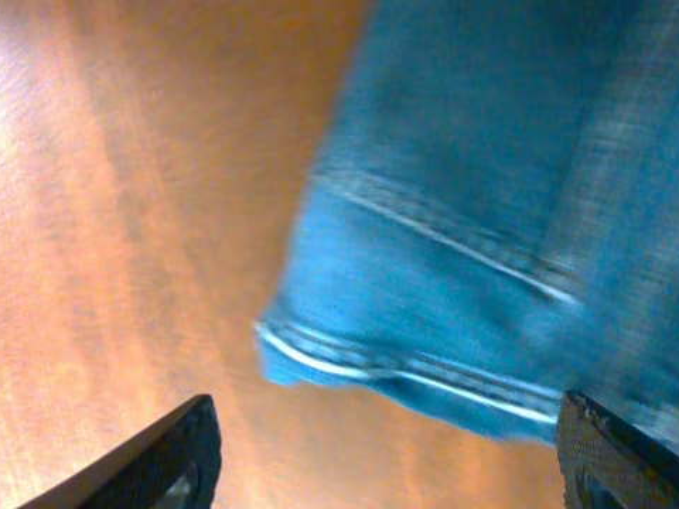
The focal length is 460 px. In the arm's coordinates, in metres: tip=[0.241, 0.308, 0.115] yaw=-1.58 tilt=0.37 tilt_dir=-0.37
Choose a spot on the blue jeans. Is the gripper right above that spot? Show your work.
Blue jeans: at (570, 214)
Going straight down, the gripper lands at: (363, 327)
Offset right in the image: about 0.076 m
Offset up in the image: about 0.042 m
Image right, in the arm's axes = (cos(yaw), sin(yaw)) = (cos(-1.58), sin(-1.58)) = (-0.009, -1.000)
Image up, in the arm's axes = (-sin(yaw), cos(yaw)) = (1.000, -0.009)
Move = offset right * image right + offset up * image up = 0.076 * (-0.009, -1.000) + 0.042 * (1.000, -0.009) = (0.041, -0.076) m
Target = tip + move = (0.241, 0.308) + (0.041, -0.076) = (0.282, 0.232) m
Length of the move = sqrt(0.041^2 + (-0.076)^2) = 0.086 m
Lined up (within 0.02 m)? 0.086 >= 0.02, so no
